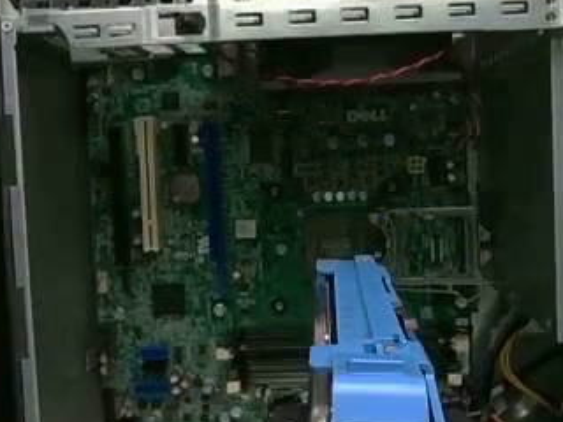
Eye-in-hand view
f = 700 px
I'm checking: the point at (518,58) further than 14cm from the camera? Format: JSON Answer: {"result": true}
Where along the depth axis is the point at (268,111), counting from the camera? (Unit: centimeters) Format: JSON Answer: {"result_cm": 45.0}
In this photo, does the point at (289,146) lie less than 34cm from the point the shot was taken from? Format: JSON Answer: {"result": false}
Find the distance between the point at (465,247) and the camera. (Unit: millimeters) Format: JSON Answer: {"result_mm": 450}
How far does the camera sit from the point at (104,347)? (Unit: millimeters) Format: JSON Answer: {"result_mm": 466}
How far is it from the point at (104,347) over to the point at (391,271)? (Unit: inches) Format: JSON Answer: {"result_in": 7.6}
